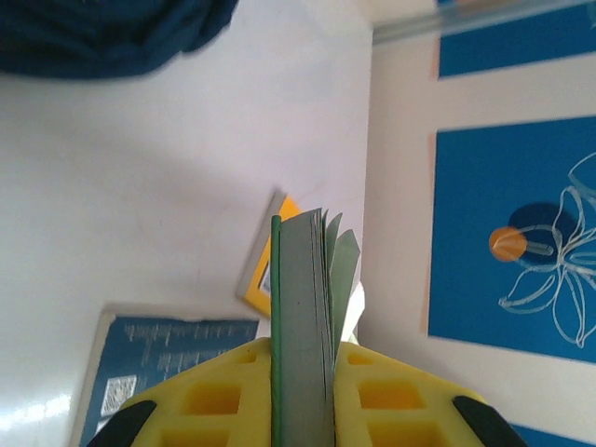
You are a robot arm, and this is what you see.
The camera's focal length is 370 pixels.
What's the z-distance of the surface at (x=388, y=105) from the camera?

0.808 meters

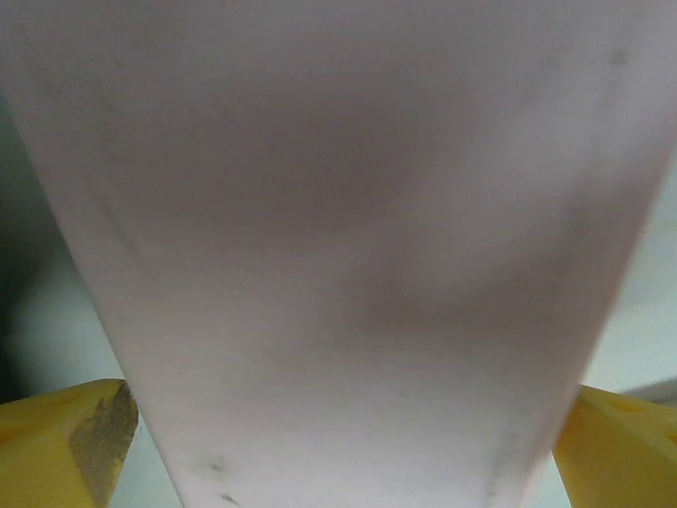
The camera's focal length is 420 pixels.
What's the z-distance of the surface at (x=86, y=346) from the camera?

0.113 meters

